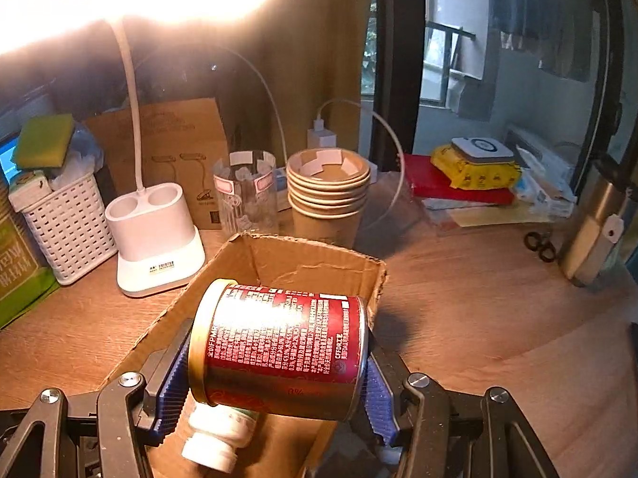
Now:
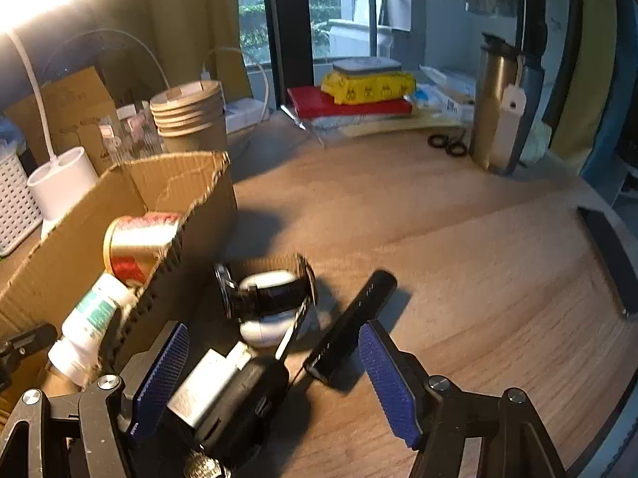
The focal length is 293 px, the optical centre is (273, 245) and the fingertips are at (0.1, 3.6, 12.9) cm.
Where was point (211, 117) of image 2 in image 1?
[358, 204]
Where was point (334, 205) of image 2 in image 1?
[449, 313]
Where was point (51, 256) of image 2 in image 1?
[158, 344]
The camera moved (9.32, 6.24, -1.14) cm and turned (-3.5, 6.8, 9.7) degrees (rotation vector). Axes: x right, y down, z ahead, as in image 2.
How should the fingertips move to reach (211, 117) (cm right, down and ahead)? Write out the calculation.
Match in image 1: (358, 204)
Lens distortion: too large to triangulate
Depth ≈ 25.3 cm
Right of the camera ≈ -5.9 cm
Down from the camera ≈ -12.0 cm
Offset = (right, down, depth) − fingertips = (-5.9, -12.0, 25.3) − (0.1, 3.6, 12.9) = (-6.0, -15.6, 12.4) cm
Would the fingertips close on that exact spot? no
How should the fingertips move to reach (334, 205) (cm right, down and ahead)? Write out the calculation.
Match in image 1: (449, 313)
Lens distortion: too large to triangulate
Depth ≈ 27.6 cm
Right of the camera ≈ 5.9 cm
Down from the camera ≈ -3.9 cm
Offset = (right, down, depth) − fingertips = (5.9, -3.9, 27.6) − (0.1, 3.6, 12.9) = (5.8, -7.5, 14.7) cm
Would the fingertips close on that exact spot? no
